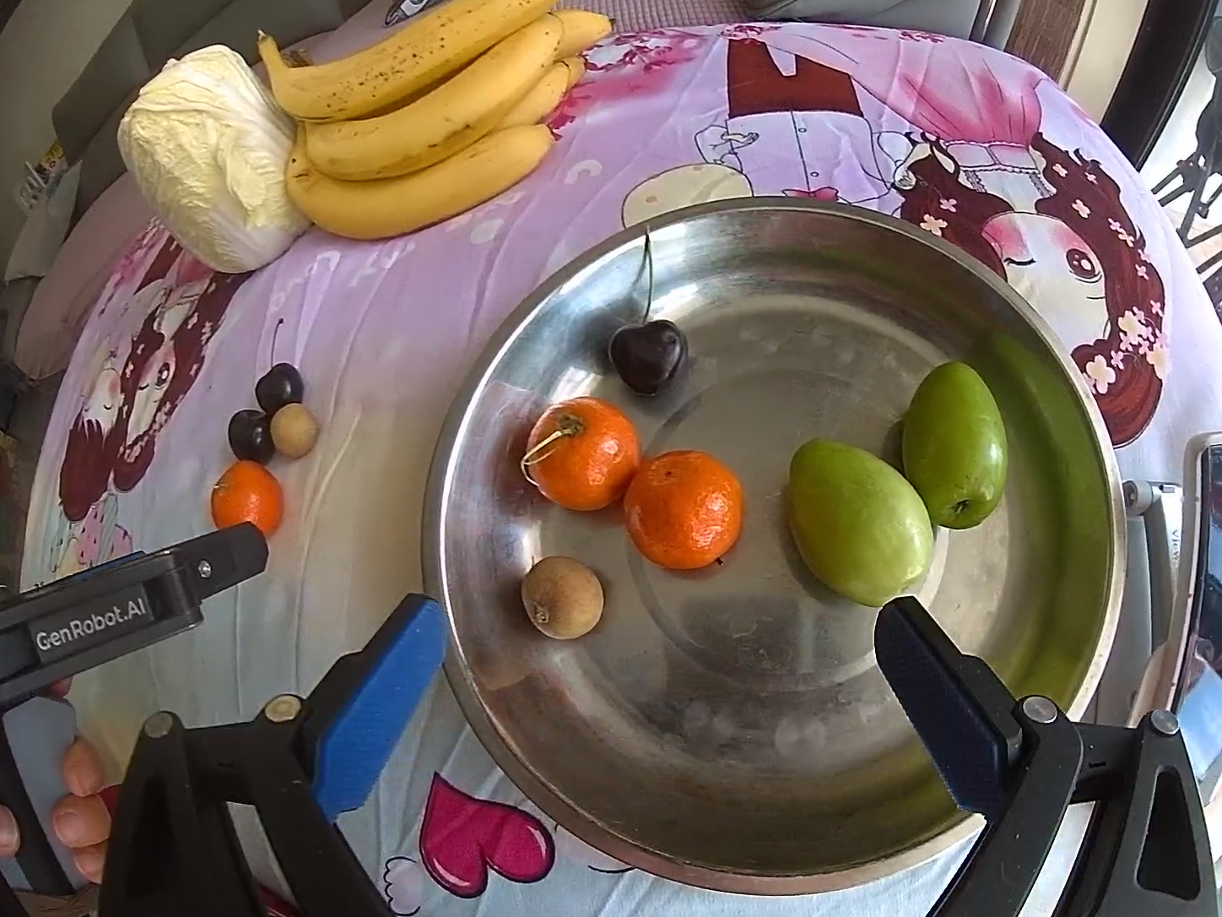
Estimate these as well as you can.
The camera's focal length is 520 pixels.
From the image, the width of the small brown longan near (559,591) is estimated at 2.7 centimetres.
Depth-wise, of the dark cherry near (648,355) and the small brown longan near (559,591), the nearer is the small brown longan.
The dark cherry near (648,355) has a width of 2.8 centimetres.
